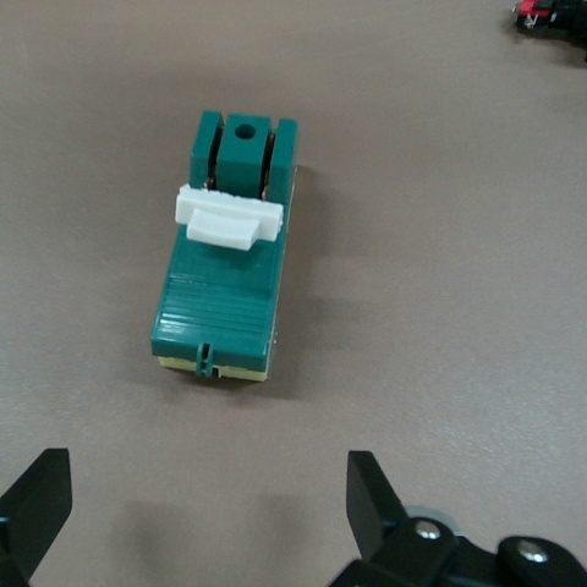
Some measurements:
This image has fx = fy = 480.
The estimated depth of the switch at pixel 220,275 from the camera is 18.3 centimetres.
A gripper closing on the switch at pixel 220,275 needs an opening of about 4.4 centimetres.
